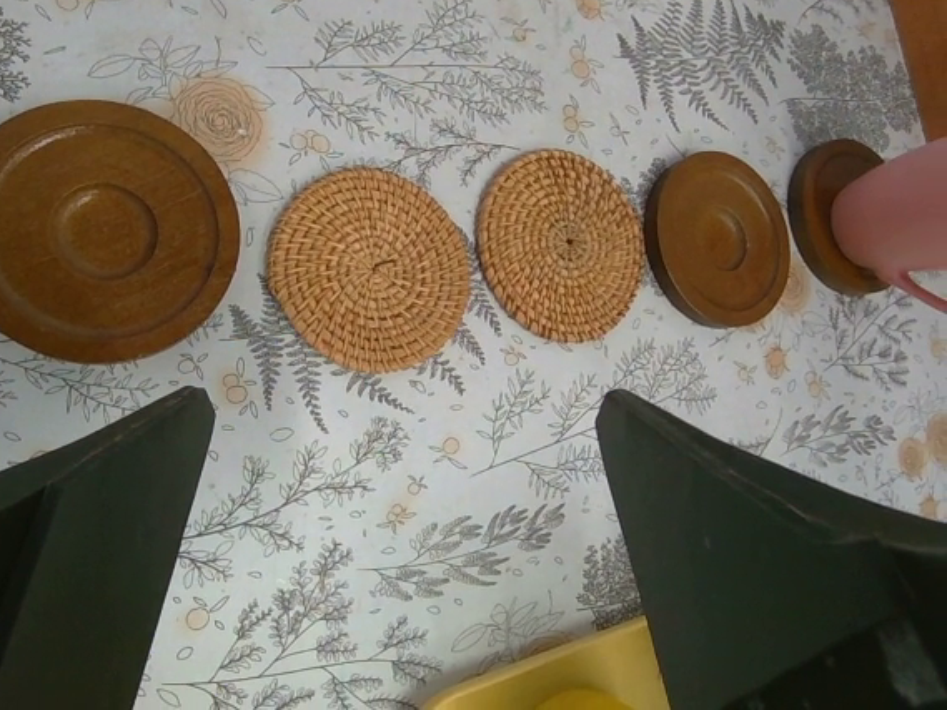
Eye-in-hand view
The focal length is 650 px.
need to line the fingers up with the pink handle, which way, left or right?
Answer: right
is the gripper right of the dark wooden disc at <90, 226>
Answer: Yes
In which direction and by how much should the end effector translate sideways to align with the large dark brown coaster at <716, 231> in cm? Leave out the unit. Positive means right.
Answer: 18.7
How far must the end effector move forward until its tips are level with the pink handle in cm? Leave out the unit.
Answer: 20.4
